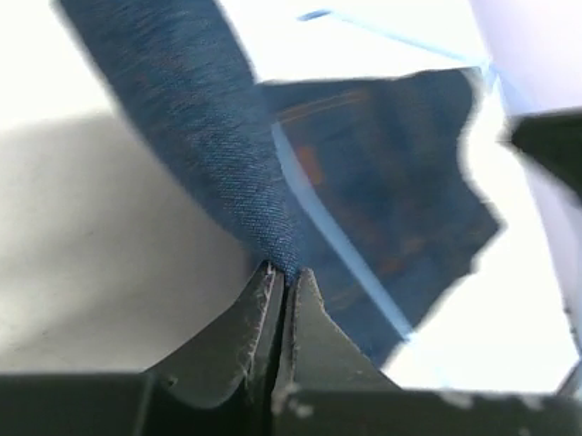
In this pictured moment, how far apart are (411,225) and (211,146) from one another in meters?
0.396

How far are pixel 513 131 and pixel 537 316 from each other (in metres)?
0.478

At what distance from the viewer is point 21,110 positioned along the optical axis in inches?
12.23

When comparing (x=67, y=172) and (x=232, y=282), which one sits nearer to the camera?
(x=67, y=172)

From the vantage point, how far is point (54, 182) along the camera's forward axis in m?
0.315

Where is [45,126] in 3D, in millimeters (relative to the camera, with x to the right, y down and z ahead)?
(-139, -52, 318)

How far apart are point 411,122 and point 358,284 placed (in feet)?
0.599

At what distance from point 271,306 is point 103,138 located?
0.262 meters

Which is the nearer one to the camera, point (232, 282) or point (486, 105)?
point (232, 282)

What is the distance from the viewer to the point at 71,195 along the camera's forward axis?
32.1cm

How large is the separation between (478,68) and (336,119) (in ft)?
0.975

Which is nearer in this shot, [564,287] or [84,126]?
[84,126]

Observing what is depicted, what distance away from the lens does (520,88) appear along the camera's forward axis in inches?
28.21

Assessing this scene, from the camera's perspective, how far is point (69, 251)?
314mm

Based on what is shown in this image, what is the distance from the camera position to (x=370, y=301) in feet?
1.485

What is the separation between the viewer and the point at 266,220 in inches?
5.24

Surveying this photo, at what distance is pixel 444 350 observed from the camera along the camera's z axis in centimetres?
52.1

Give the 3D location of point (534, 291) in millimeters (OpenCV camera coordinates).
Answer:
(294, 88, 660)

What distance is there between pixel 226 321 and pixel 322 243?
1.075 ft

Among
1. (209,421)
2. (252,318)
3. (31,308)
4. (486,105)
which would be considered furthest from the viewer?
(486,105)

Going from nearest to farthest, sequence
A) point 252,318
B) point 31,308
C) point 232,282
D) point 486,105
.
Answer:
point 252,318, point 31,308, point 232,282, point 486,105

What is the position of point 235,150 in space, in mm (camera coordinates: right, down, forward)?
(-14, -17, 136)

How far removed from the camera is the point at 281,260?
133 millimetres
